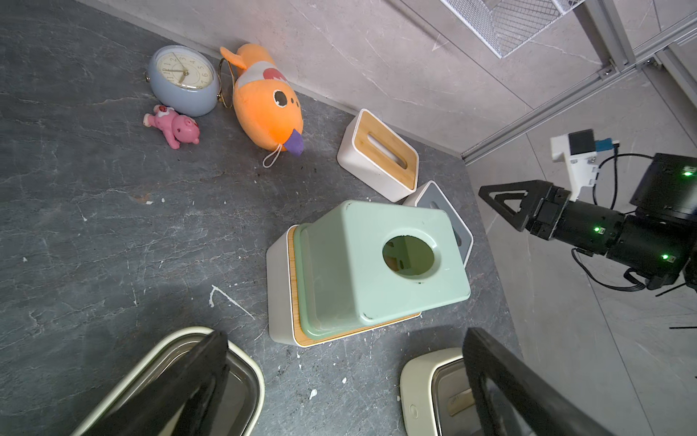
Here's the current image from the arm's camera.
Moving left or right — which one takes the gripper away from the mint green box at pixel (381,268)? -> left
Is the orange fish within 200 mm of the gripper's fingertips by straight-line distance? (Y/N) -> N
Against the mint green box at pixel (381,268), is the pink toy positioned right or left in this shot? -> left
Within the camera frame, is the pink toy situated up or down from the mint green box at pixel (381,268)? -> up
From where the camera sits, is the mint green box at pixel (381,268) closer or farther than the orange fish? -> closer
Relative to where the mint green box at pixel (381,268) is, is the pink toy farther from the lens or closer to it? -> farther
